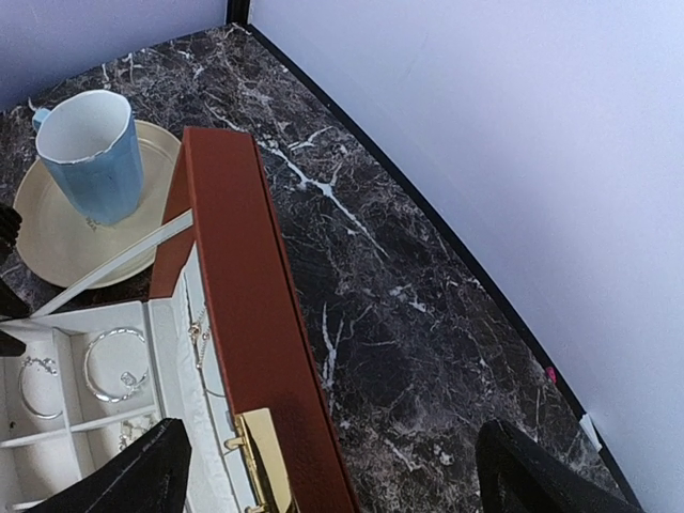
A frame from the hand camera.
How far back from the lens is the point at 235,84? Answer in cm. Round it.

44 cm.

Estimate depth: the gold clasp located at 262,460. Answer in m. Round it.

0.08 m.

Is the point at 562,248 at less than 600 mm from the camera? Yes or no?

Yes.

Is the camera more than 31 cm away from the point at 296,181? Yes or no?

Yes.

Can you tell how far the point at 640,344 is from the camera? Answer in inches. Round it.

11 in.

